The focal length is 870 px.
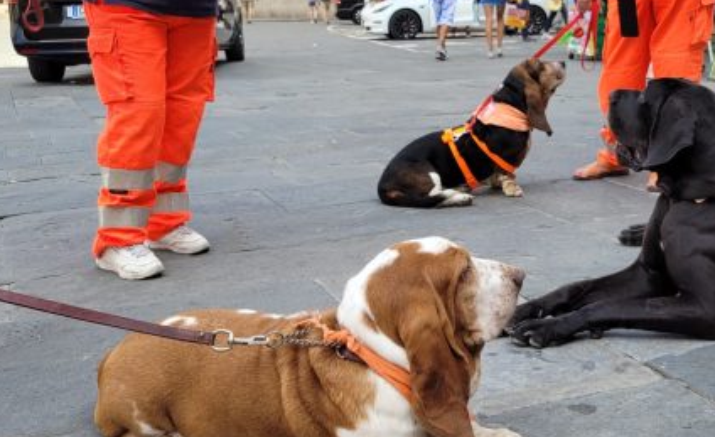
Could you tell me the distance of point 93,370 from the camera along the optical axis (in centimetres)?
284

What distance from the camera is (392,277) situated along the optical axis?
78.4 inches

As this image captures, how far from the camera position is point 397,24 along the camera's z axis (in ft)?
71.1

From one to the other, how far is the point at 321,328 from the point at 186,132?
6.47ft

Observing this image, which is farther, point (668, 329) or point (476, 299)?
point (668, 329)

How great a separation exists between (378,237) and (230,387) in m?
2.10

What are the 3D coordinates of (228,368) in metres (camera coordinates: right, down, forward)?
(-0.31, 0.36, 2.18)

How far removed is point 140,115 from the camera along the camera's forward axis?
11.7 feet

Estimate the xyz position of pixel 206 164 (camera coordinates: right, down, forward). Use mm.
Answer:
(-1044, -380, 6163)

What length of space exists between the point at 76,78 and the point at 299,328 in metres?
11.0

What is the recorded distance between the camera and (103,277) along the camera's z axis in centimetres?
377

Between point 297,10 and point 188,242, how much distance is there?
3980 centimetres

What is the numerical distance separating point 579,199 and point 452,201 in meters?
0.72

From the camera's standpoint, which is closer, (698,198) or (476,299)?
(476,299)

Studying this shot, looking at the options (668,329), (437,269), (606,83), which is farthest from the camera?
(606,83)

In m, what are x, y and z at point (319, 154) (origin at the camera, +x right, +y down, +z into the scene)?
(-0.27, -0.47, 6.41)

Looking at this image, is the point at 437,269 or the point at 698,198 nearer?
the point at 437,269

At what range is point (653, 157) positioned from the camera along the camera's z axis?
2.95 meters

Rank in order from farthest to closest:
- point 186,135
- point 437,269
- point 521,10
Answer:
point 521,10 > point 186,135 > point 437,269

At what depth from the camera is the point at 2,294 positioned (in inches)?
88.8

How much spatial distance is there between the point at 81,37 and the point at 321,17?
84.2 ft

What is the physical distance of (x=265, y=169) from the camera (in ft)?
19.4

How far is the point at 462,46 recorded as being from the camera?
18.5m
